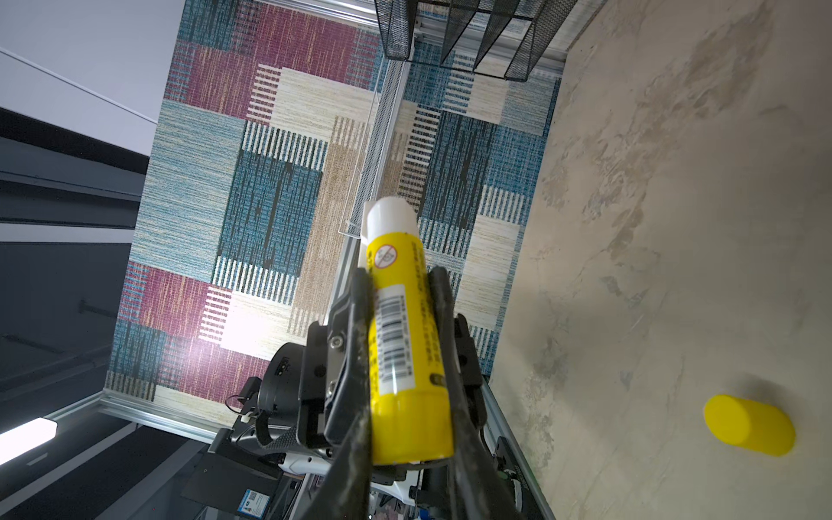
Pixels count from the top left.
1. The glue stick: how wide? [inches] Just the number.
0.9
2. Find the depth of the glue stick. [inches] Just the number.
3.3
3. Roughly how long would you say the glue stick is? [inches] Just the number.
3.5
